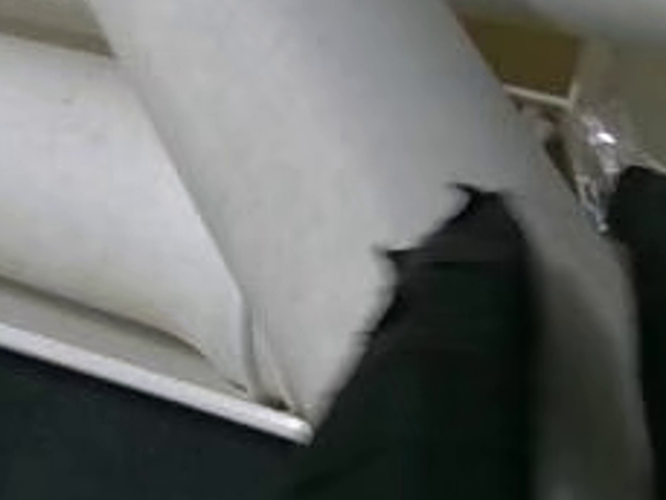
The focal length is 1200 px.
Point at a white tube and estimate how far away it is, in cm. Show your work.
Pixel: (301, 65)
Edge pixels: (170, 149), (442, 5)
Apparent size = √((442 − 170)² + (149 − 5)²) = 308 px
True size ≈ 3.4 cm
Distance from the camera = focal length × true size / apparent size = 1200 × 3.4 / 308 = 13.2 cm
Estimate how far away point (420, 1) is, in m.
0.130
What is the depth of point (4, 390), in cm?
19.0
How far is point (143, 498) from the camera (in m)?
0.181
